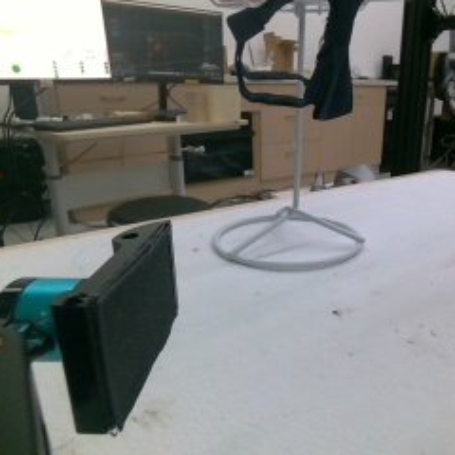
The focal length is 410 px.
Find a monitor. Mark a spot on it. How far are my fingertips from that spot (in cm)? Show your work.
Where the fingertips would meet: at (321, 254), depth ≈ 11.4 cm
Monitor: at (163, 38), depth ≈ 181.3 cm
Forward = object depth - fingertip depth = 181.3 - 11.4 = 169.9 cm
Right of the fingertips ≈ -55.2 cm
Down from the fingertips ≈ -84.2 cm
Distance = sqrt(forward^2 + right^2 + down^2) = sqrt(169.9^2 + (-55.2)^2 + (-84.2)^2) = 197.5 cm
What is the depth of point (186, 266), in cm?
33.2
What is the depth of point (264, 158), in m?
3.165
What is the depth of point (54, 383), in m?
0.199
